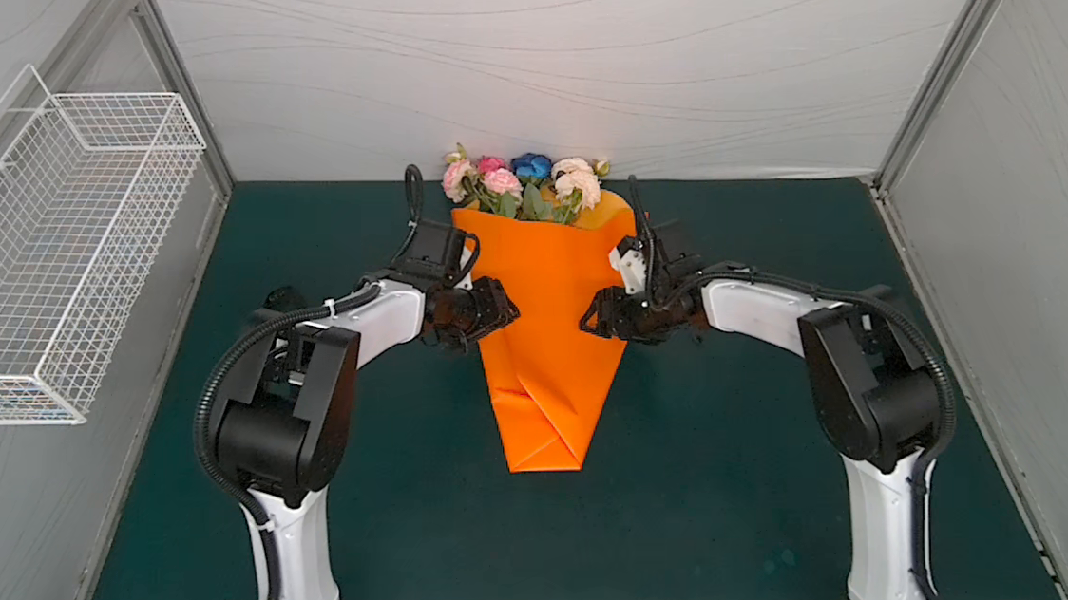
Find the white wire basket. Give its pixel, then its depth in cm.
(13, 293), 69.6 cm
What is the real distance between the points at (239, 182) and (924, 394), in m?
1.101
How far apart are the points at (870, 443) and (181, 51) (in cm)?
105.0
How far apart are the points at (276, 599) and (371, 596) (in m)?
0.240
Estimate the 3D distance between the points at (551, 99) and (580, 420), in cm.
51.9
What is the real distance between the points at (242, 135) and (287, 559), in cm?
81.4
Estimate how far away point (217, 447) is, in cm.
53.4
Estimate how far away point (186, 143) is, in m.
0.791
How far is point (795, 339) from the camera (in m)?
0.594
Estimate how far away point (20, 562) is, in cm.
76.2
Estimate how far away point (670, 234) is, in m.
0.855
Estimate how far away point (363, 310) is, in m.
0.633
